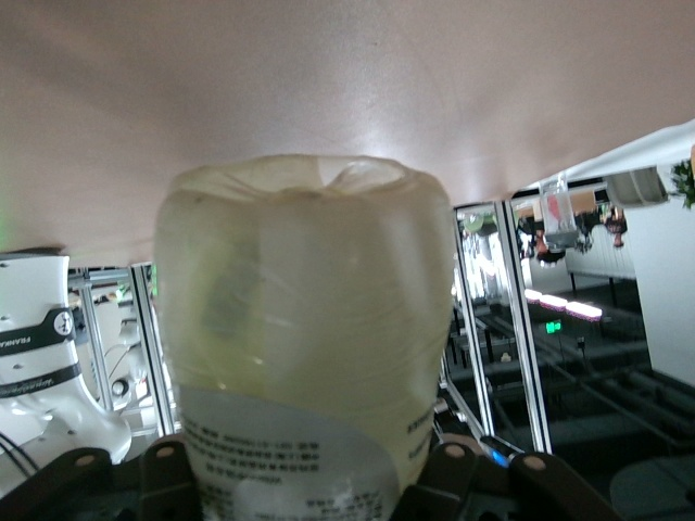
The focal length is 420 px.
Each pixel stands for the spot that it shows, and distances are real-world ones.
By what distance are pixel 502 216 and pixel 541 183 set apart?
6.62 inches

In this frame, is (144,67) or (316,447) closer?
(316,447)

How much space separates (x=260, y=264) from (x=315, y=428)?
0.132ft

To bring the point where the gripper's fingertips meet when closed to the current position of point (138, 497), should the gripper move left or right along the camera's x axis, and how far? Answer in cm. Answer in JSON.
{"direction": "left", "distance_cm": 3.8}

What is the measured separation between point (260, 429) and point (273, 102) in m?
0.20

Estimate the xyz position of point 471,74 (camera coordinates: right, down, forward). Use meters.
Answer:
(0.073, -0.115, 0.251)

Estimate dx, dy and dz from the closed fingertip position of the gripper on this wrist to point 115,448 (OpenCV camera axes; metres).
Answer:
(-0.412, 0.267, 0.584)

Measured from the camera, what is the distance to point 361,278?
0.10 meters

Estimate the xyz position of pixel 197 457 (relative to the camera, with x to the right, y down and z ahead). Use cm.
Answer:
(-3.7, 4.6, 10.1)

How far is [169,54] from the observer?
0.17 metres

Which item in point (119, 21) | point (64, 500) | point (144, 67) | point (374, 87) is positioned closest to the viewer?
point (64, 500)

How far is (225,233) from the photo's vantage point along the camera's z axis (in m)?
0.10

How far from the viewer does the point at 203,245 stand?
97 mm

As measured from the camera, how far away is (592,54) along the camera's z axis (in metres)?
0.26

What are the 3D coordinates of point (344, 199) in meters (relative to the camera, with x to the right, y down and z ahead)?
(-0.001, -0.016, 0.100)

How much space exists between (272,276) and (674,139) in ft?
3.05

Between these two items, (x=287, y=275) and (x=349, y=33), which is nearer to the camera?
(x=287, y=275)

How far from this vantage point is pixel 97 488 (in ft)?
0.34

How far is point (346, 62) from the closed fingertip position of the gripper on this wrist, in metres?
0.17

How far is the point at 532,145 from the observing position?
530mm

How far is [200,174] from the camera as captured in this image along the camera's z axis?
126 mm

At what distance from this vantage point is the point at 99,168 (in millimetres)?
302

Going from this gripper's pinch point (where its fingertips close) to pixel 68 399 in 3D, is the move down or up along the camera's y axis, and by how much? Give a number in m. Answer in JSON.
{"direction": "down", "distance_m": 0.155}

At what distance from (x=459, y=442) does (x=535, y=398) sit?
4.440ft

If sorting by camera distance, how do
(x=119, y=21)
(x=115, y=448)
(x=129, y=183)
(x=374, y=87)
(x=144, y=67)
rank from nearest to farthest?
(x=119, y=21) → (x=144, y=67) → (x=374, y=87) → (x=129, y=183) → (x=115, y=448)

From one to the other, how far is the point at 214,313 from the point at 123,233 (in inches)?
24.84

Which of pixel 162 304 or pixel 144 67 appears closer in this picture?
pixel 162 304
